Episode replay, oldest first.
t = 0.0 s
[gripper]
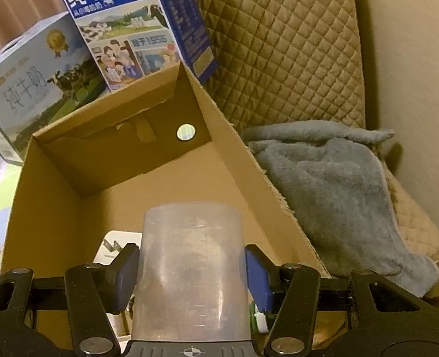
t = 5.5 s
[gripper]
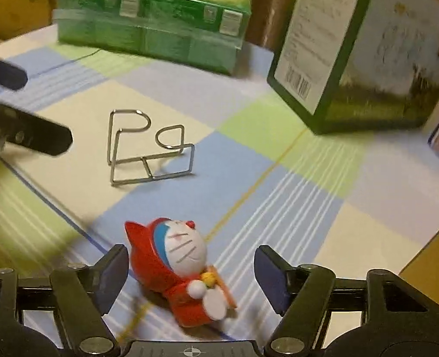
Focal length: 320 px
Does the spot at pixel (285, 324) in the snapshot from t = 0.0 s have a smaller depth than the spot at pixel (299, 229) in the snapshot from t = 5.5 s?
yes
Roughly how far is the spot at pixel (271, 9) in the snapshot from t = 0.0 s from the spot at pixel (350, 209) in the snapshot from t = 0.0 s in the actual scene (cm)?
~43.5 centimeters
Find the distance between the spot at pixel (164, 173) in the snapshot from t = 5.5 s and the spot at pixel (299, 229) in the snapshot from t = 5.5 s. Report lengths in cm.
~12.0 centimeters
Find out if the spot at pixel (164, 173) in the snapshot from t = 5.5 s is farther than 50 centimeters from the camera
no
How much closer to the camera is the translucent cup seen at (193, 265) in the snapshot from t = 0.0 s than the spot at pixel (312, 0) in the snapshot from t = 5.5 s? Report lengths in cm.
20.7 centimeters
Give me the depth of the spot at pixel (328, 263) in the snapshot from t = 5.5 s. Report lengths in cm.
~23.7 centimeters
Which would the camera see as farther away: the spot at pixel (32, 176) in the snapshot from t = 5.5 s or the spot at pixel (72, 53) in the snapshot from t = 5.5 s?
the spot at pixel (72, 53) in the snapshot from t = 5.5 s
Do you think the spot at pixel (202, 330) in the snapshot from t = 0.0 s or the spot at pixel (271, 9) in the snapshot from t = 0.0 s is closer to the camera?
the spot at pixel (202, 330) in the snapshot from t = 0.0 s
